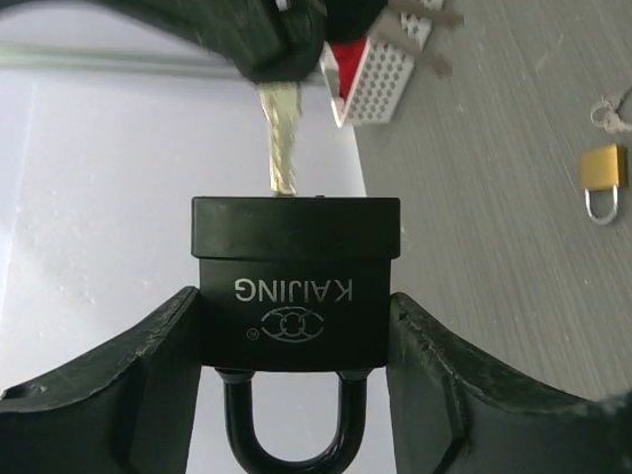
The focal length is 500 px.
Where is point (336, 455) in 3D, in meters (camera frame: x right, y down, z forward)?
(0.006, 0.063, 0.143)

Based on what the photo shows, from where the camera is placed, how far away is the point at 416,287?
703 millimetres

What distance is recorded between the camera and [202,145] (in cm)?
87.4

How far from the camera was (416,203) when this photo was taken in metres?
0.703

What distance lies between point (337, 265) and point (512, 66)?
457mm

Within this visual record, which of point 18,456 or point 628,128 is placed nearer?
point 18,456

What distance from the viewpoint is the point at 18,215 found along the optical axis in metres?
0.756

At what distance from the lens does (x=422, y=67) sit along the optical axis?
68.2cm

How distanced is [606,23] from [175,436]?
442 millimetres

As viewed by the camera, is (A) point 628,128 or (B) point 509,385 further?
(A) point 628,128

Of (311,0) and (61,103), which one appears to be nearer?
(311,0)

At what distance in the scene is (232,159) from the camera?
2.876 feet

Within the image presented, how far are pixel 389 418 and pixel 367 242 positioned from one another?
26.79 inches

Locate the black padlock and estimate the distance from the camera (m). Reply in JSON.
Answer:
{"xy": [296, 281], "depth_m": 0.128}

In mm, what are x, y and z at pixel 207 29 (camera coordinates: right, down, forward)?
(-29, -55, 130)

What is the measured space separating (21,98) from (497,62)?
2.516 ft

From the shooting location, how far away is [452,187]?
2.018ft

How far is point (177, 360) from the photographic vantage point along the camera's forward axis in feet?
0.366
